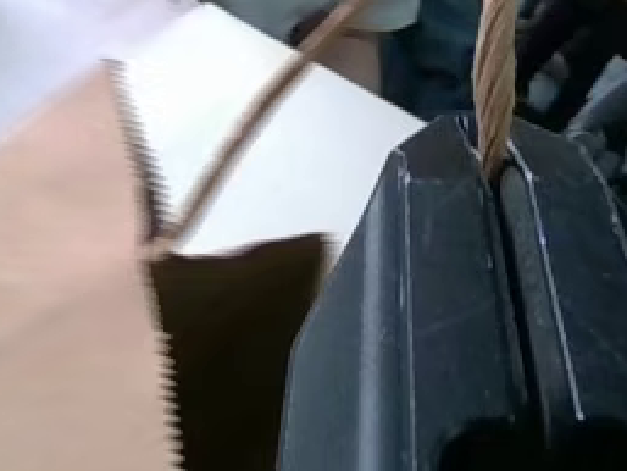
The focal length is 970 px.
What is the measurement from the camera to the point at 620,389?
61 millimetres

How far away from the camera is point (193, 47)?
67.3 cm

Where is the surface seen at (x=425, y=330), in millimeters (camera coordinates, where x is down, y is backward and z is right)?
(6, -65, 7)

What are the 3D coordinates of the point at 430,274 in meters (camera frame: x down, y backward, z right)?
(0.003, -0.068, 0.008)

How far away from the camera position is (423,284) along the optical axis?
0.222 feet

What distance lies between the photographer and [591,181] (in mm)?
77

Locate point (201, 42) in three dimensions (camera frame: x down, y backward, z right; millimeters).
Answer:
(-138, -686, -80)

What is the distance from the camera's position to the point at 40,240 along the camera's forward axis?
0.436 m

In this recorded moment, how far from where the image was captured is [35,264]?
1.385 feet

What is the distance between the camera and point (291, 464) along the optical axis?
6.4 centimetres

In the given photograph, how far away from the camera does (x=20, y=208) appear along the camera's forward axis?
1.467 feet

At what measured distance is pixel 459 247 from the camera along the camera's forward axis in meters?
0.070
